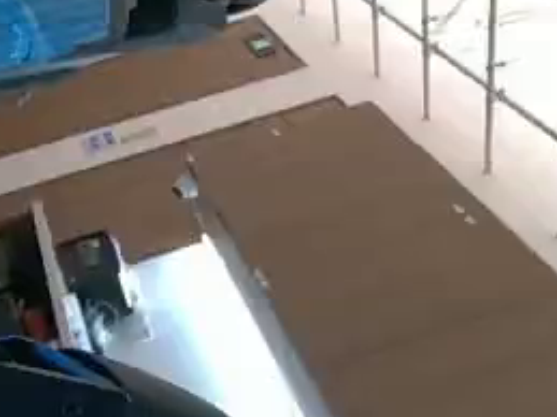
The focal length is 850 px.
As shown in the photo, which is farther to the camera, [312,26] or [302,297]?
[312,26]

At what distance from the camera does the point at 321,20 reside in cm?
424.0

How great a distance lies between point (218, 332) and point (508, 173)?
1.203 metres

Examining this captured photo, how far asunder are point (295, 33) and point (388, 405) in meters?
2.382

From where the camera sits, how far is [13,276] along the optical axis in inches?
110.81

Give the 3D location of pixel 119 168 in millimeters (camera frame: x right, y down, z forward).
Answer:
(-617, -153, 3217)

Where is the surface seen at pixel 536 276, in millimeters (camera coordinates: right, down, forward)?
(721, 196, 2549)

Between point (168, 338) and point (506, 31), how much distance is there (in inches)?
63.62

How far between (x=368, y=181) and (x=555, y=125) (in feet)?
2.088

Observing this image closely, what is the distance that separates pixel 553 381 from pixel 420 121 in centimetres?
142.6

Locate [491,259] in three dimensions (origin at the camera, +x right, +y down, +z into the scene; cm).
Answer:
(61.5, 15.2, 262.4)

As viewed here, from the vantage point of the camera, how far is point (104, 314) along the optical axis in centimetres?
273.5

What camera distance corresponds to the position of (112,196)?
3067mm

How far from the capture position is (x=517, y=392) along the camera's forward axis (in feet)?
7.223

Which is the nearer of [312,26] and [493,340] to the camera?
[493,340]

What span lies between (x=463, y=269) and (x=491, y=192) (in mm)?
518

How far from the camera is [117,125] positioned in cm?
353.1

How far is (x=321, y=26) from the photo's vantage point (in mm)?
4179

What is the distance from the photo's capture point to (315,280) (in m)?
2.595

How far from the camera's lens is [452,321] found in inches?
95.33

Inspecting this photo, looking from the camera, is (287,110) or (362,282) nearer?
(362,282)
